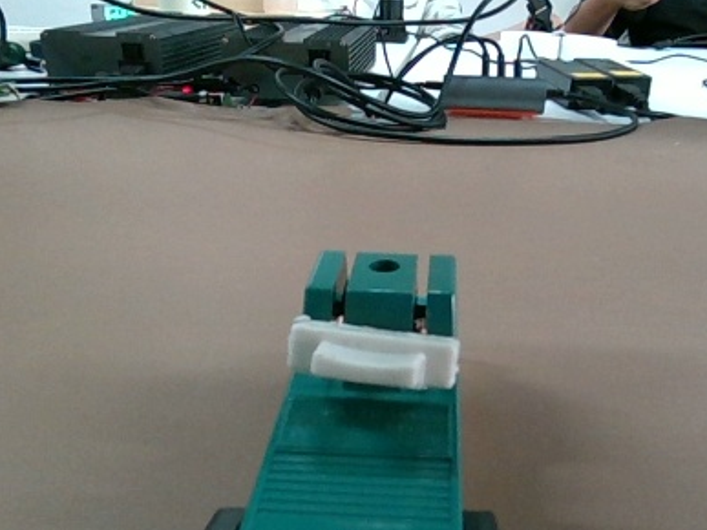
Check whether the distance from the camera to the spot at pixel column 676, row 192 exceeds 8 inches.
Yes
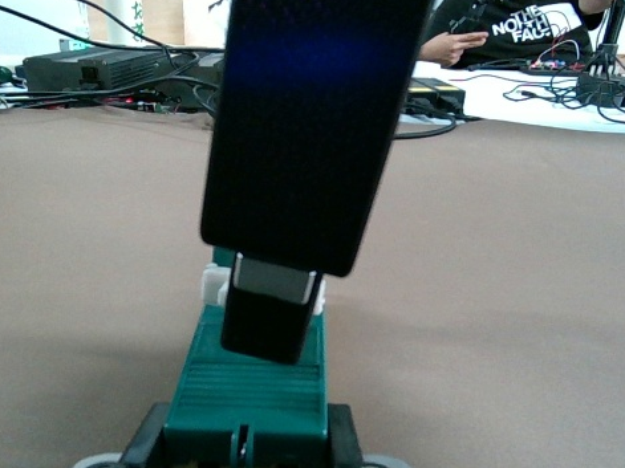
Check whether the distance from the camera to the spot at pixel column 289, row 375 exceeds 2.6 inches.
Yes
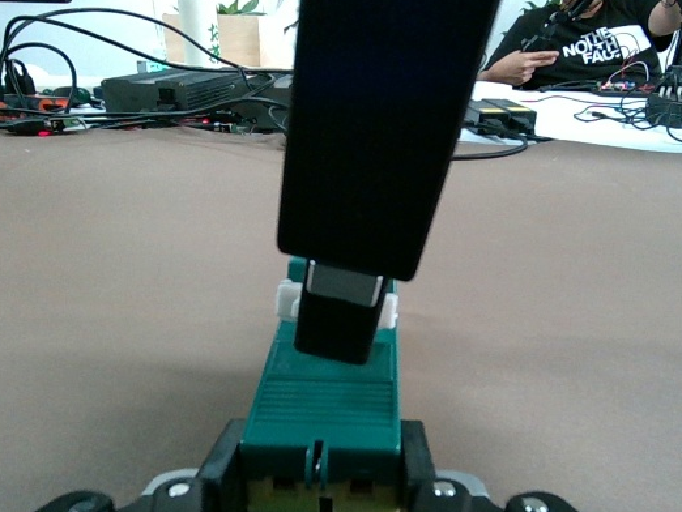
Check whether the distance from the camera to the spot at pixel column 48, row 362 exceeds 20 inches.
No
